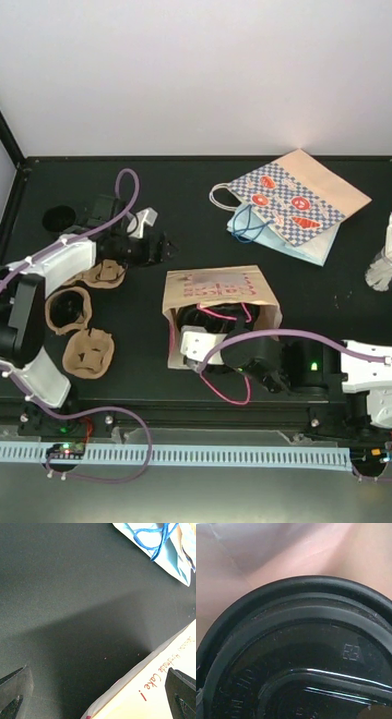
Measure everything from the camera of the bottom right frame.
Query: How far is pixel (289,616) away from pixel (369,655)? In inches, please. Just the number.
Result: 1
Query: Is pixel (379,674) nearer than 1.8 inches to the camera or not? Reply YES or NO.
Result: NO.
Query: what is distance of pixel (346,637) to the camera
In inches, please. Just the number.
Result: 3
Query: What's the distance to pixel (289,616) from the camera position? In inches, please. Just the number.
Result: 3
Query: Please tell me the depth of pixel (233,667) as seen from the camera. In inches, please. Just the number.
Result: 4
